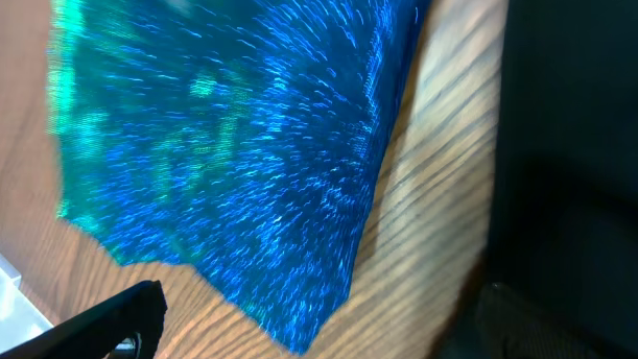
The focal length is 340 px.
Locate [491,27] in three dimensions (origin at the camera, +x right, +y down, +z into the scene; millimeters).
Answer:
(73, -64, 141)

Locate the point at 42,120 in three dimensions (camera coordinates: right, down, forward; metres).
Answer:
(-0.217, -0.046, 0.264)

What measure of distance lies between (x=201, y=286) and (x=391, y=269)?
0.142 m

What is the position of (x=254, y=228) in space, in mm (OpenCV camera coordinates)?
(-39, 29, 205)

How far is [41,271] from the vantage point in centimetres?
32.2

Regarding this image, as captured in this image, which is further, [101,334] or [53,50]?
[53,50]

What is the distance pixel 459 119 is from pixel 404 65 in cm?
3.6

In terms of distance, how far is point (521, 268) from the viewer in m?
0.162

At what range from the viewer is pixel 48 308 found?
0.335 metres

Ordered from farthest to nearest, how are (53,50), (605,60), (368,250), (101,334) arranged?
1. (53,50)
2. (368,250)
3. (605,60)
4. (101,334)

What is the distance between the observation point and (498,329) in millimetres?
84

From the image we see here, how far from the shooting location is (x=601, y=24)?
0.418 ft

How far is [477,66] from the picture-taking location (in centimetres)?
14.6

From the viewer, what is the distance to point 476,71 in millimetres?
147

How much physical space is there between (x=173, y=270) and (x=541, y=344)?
24.3 cm

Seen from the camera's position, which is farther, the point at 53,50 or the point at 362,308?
the point at 53,50

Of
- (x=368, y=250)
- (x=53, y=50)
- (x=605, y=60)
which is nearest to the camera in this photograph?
(x=605, y=60)

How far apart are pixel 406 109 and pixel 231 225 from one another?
0.124m

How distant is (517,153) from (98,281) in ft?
1.077

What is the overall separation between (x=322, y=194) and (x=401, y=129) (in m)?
0.055

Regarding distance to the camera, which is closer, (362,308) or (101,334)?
(101,334)

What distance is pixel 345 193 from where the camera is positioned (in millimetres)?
183

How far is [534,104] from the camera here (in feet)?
0.467
